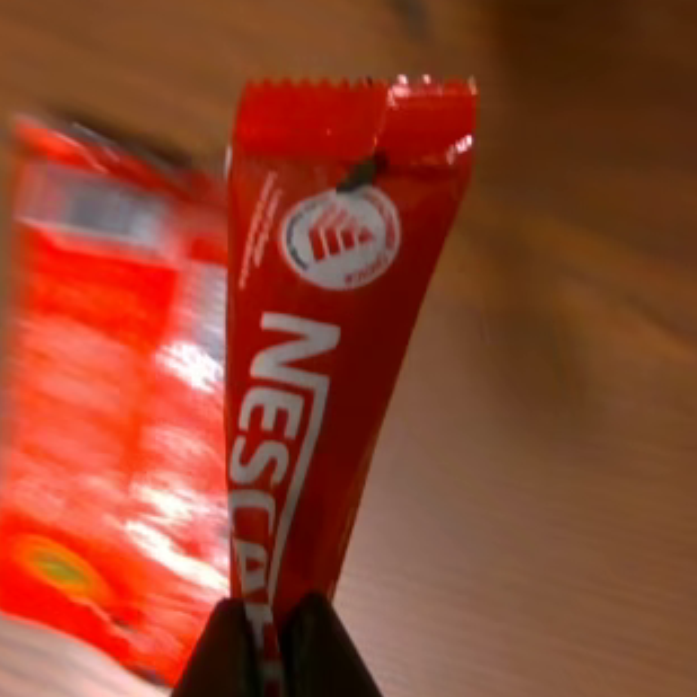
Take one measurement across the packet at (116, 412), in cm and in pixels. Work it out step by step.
Real span: about 16.6 cm
Edges: (95, 646), (142, 145)
Span in pixels = sqrt((142 - 95)^2 + (646 - 145)^2) = 503 px
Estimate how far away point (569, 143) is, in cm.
21.2
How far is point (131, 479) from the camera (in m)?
0.215
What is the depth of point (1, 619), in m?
0.265
